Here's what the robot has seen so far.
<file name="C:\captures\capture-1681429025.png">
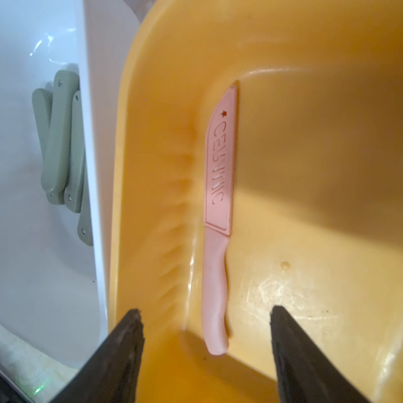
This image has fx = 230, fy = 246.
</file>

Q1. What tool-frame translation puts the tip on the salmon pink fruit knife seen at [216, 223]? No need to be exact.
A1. The fingertips need to go 1 centimeter to the right, 0 centimeters up and 7 centimeters forward.

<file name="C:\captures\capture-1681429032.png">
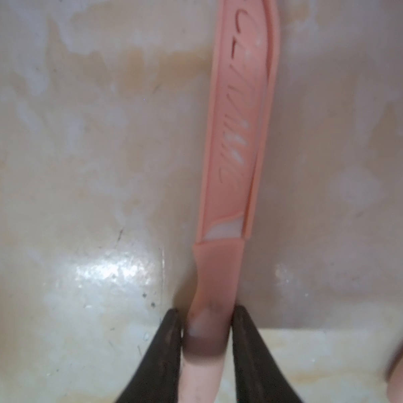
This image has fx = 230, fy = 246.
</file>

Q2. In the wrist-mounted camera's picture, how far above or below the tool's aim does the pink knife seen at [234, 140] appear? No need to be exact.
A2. It's 7 centimeters up.

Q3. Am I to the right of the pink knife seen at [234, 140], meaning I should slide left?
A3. no

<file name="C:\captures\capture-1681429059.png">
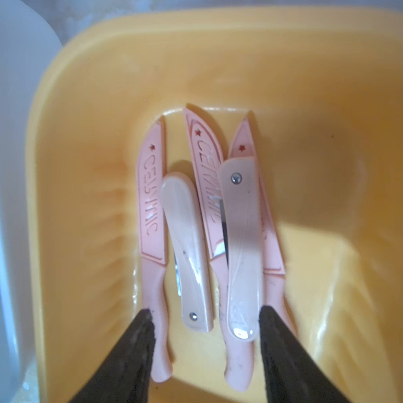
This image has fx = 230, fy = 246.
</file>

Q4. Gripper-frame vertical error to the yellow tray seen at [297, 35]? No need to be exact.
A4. A correction of 10 centimeters up.

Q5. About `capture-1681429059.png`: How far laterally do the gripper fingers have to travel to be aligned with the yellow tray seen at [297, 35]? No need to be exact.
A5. Roughly 3 centimeters to the right.

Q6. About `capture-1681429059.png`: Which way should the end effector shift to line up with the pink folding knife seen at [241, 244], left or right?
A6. Right, I think.

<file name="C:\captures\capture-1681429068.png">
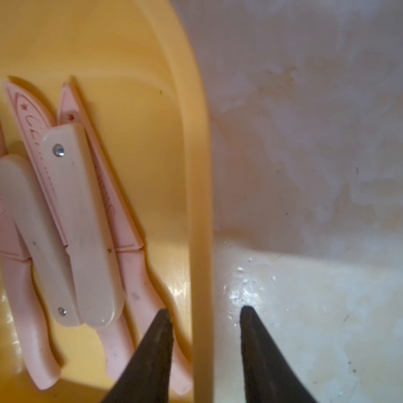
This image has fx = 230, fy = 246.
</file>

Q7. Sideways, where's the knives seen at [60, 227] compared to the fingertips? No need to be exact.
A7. Just about 9 centimeters to the left.

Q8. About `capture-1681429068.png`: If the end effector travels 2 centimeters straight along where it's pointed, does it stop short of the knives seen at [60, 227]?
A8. yes

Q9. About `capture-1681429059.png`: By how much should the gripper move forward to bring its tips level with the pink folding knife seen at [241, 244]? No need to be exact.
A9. Roughly 5 centimeters ahead of the tips.

